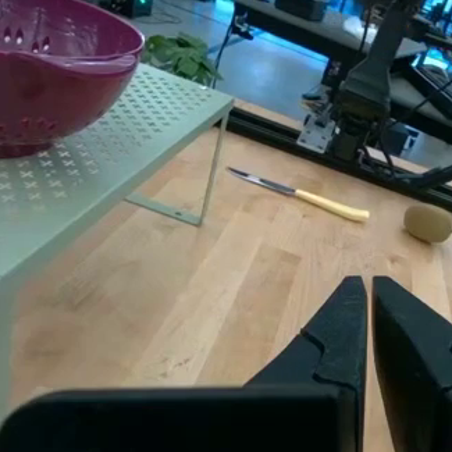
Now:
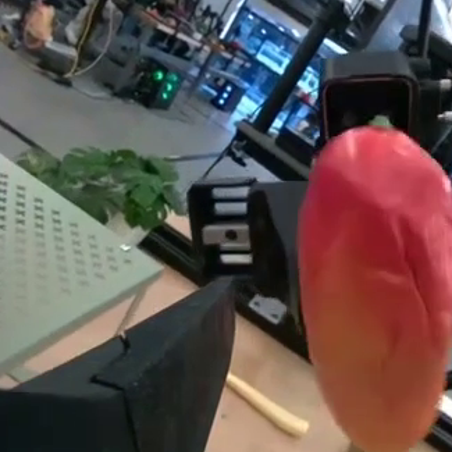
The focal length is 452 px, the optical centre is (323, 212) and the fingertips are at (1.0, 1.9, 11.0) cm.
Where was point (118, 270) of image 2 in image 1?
[205, 101]
